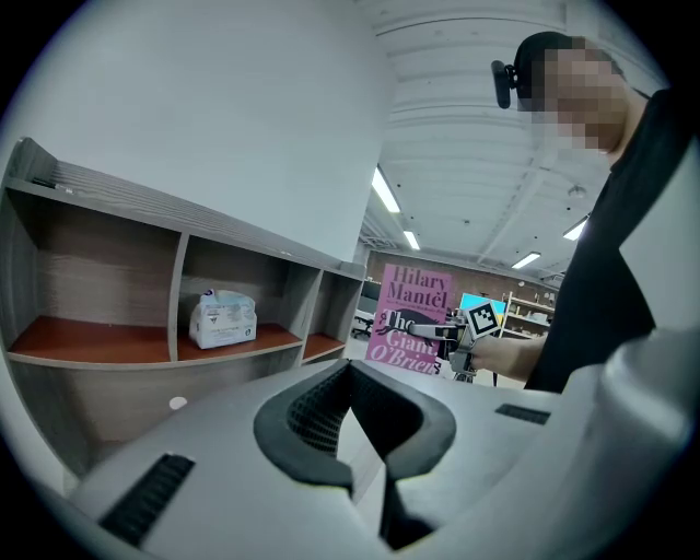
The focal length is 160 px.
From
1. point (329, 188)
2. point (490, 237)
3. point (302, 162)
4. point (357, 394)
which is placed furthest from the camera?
point (490, 237)

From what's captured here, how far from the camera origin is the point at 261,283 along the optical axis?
0.430 m

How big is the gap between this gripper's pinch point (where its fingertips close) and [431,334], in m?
0.277

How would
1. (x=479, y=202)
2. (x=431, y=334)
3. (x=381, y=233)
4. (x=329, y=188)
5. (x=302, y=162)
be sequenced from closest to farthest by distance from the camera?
(x=431, y=334)
(x=302, y=162)
(x=329, y=188)
(x=479, y=202)
(x=381, y=233)

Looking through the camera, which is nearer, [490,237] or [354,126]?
[354,126]

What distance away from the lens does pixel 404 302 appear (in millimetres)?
373

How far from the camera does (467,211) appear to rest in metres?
2.330

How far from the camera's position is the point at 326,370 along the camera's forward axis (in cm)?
9.4

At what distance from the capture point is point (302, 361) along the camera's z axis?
45.7cm

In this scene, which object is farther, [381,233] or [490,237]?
[381,233]

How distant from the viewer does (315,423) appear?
0.070m

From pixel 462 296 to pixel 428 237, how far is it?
184.4 cm

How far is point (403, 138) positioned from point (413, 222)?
2.160 m

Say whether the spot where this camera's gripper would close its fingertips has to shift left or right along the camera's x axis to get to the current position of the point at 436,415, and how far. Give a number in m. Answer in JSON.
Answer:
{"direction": "right", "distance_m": 0.026}

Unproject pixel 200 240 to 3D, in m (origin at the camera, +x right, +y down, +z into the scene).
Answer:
(-0.318, -0.086, 0.278)

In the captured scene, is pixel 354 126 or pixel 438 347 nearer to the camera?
pixel 438 347

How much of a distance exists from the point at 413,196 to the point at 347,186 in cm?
234.8

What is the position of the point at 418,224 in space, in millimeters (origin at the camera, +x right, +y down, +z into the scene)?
(1525, -1236, 3426)

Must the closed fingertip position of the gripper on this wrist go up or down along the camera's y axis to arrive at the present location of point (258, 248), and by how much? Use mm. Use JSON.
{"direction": "up", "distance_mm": 110}

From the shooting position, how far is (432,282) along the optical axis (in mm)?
364

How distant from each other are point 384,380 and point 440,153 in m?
2.262

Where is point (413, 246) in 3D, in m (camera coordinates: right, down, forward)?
(1.664, -0.872, 4.084)

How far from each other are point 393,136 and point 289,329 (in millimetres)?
2081

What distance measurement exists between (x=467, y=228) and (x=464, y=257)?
1.288 meters

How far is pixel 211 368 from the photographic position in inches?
12.52

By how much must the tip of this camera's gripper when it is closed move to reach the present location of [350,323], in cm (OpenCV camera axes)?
(-0.5, 12.0, 54.3)

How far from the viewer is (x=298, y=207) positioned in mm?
465
